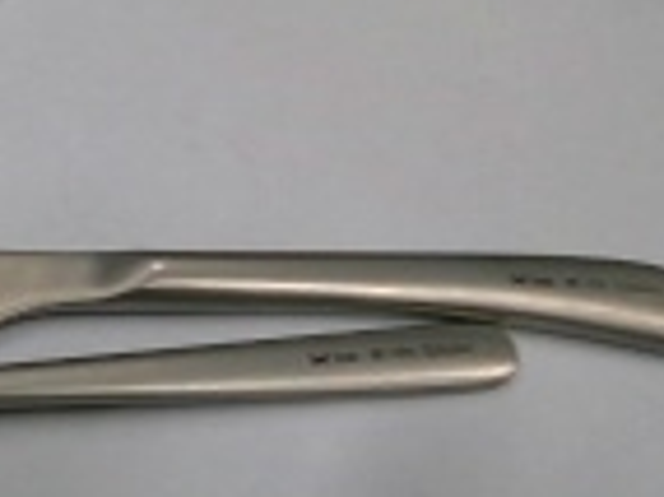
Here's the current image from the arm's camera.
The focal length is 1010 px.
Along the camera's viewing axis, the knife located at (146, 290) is 0.178 metres out.
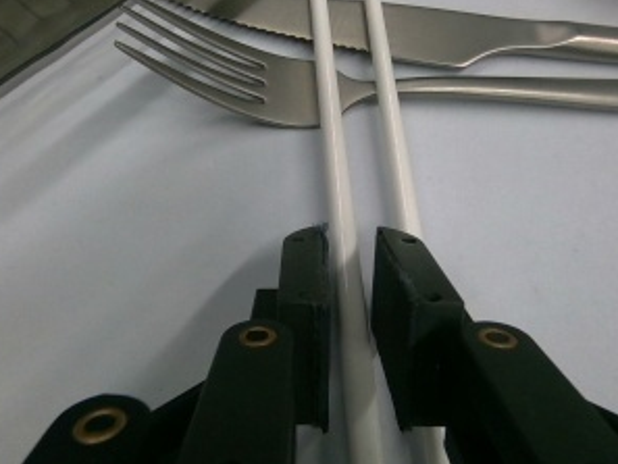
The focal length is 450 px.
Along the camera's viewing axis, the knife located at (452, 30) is 0.140 metres out.
